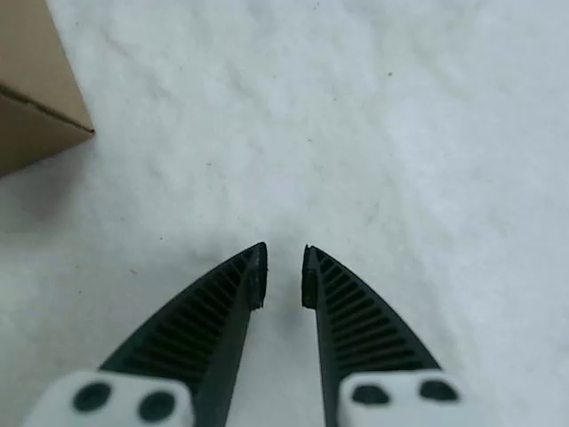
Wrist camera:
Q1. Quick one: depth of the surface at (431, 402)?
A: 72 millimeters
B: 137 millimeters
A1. A: 72 millimeters

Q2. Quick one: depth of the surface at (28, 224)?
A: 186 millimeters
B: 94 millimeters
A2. A: 186 millimeters

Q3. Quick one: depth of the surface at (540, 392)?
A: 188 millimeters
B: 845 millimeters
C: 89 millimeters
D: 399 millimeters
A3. A: 188 millimeters

